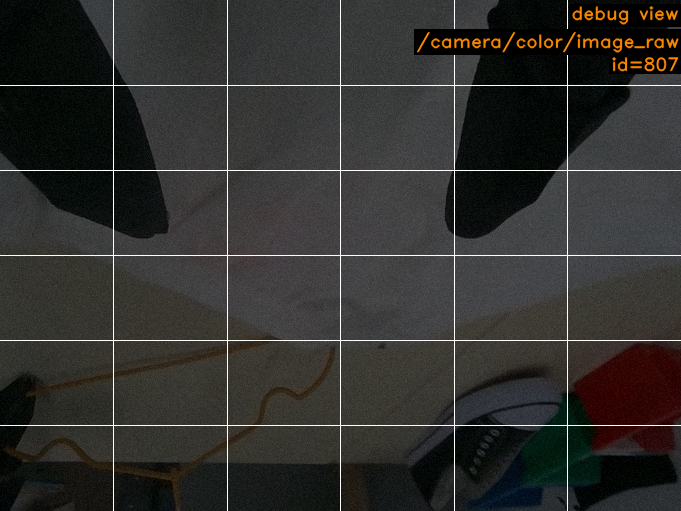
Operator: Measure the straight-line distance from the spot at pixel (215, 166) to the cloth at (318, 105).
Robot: 2.4 inches
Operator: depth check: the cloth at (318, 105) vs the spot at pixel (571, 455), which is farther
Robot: the spot at pixel (571, 455)
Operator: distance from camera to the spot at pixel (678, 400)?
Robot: 15.7 inches
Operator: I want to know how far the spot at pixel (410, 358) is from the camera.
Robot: 15.8 inches
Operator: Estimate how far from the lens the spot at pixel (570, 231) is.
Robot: 11.1 inches
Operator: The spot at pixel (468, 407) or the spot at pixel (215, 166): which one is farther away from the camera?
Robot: the spot at pixel (468, 407)
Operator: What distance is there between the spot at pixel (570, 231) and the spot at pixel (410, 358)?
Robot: 7.4 inches
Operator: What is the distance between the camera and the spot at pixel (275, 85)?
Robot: 7.3 inches
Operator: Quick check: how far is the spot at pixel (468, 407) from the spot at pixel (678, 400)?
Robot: 7.8 inches
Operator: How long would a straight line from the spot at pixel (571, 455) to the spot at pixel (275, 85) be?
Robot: 20.7 inches
